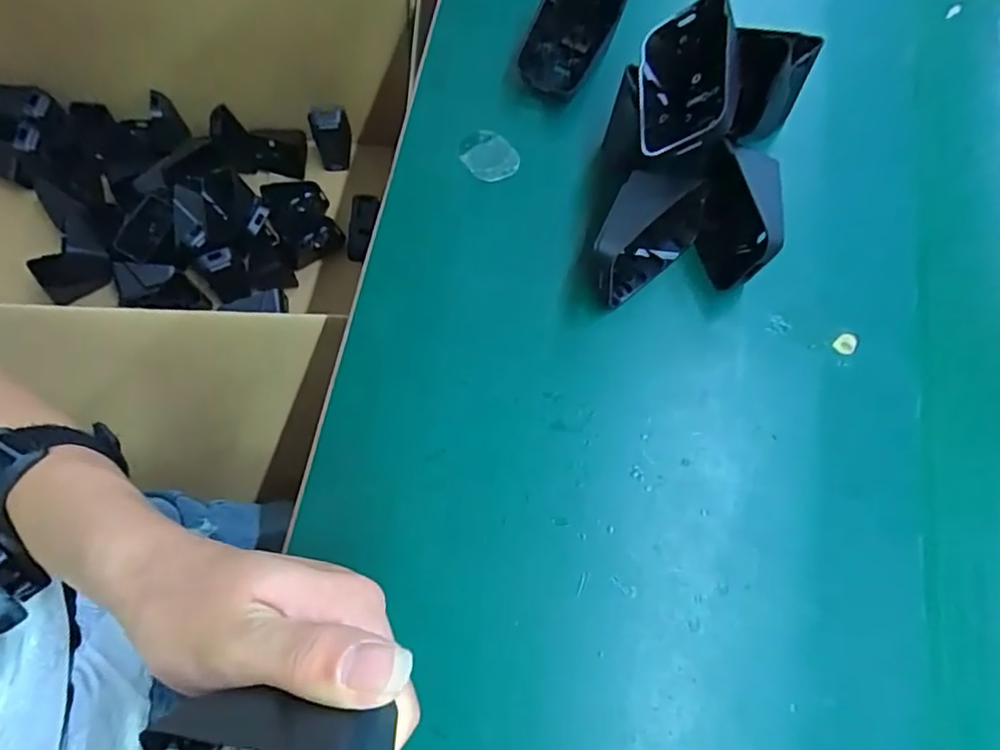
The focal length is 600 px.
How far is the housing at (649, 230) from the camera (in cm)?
30.5
